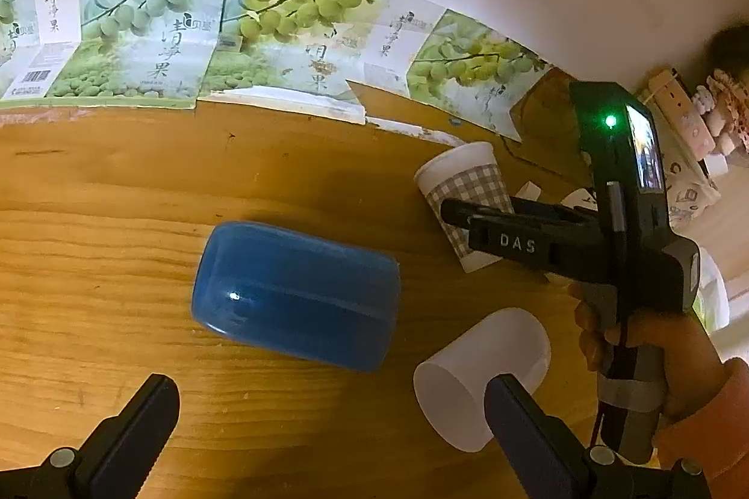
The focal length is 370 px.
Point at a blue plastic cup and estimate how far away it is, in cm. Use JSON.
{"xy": [295, 294], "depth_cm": 17.4}
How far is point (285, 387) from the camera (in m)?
0.210
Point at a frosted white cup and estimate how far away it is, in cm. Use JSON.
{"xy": [478, 375], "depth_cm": 18.6}
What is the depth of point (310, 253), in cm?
18.6
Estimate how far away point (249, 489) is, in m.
0.180
